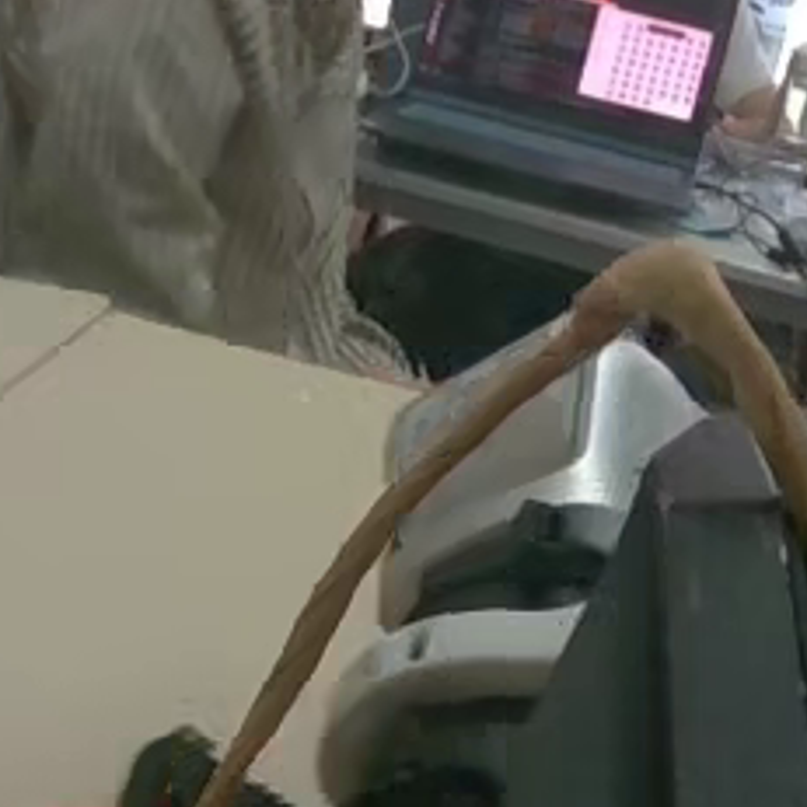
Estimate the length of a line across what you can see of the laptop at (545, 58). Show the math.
Actual size ≈ 28.1 cm
Opposite edges: (426, 32), (709, 95)
Apparent size = √((709 - 426)² + (95 - 32)²) = 290 px
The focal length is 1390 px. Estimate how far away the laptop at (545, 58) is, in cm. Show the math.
Distance = focal length × actual size / apparent size = 1390 × 28.1 / 290 = 134.7 cm
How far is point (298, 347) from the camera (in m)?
1.035
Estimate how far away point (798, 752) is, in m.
0.063
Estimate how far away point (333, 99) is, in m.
1.021
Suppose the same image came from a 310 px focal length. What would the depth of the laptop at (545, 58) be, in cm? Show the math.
Distance = focal length × actual size / apparent size = 310 × 28.1 / 290 = 30.0 cm
